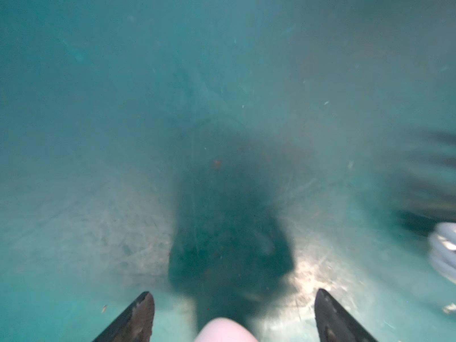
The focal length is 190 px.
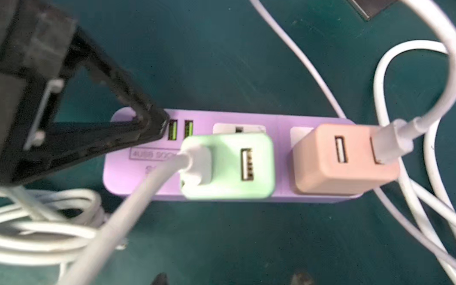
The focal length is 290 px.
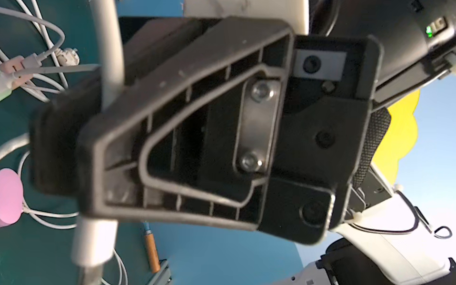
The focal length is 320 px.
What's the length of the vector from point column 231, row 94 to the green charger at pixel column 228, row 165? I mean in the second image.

0.110 meters.

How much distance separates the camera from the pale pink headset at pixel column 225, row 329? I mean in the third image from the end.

0.105 meters.

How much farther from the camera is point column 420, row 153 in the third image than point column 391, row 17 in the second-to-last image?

0.528 meters.

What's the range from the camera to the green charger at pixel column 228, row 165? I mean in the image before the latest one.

0.127 meters.

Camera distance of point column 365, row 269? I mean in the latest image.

0.429 meters.

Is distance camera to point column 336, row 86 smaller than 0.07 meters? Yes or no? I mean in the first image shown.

No.

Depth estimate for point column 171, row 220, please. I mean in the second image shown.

0.196 meters.

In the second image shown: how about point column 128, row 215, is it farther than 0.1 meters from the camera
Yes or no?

No.

